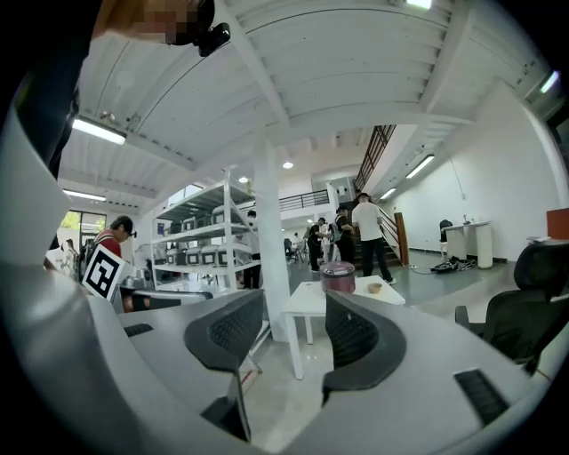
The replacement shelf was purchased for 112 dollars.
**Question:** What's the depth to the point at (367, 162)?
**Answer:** Roughly 424 cm

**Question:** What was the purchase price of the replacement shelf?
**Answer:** The replacement shelf was purchased for 112 dollars.

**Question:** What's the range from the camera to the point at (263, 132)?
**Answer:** Roughly 165 cm

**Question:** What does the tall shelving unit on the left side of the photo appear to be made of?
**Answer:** White-painted metal

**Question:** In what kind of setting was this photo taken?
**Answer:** The photo was taken inside a large, white-walled indoor workspace with several people present.

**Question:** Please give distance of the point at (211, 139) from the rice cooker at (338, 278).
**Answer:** Roughly 246 cm

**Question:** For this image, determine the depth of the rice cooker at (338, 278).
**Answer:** Roughly 81 cm

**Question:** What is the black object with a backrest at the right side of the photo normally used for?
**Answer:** Sitting on

